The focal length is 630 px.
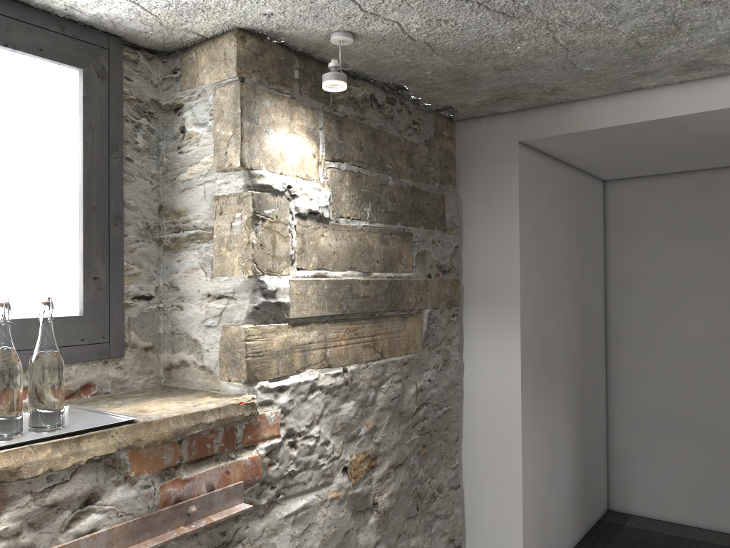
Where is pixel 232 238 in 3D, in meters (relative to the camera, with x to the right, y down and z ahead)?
(-0.40, -0.11, 1.89)

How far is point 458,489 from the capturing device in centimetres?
287

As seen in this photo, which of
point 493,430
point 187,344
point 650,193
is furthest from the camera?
point 650,193

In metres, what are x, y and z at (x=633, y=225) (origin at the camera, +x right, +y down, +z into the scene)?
(1.61, -0.29, 3.79)

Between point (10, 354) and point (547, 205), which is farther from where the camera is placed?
point (547, 205)

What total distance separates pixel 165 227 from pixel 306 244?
454 millimetres

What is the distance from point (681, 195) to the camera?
363 cm

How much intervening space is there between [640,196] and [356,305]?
7.65 ft

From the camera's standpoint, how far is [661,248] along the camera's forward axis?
3.69m

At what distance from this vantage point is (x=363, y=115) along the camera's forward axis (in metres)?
2.31

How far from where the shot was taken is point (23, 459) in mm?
1283

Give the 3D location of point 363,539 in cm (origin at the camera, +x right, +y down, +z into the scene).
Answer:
(-1, 95, 226)

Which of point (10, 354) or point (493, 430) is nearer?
point (10, 354)

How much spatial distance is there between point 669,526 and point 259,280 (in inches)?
119

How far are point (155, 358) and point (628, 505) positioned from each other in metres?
3.08

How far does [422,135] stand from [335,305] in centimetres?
92

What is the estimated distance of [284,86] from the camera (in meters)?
1.97

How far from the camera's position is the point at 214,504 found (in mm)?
1676

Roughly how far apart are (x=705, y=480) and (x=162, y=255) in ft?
10.6

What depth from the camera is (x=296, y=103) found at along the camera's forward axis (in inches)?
79.5

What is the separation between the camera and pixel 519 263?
2.77m

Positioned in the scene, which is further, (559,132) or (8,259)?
(559,132)

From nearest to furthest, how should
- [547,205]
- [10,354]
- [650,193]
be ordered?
[10,354], [547,205], [650,193]
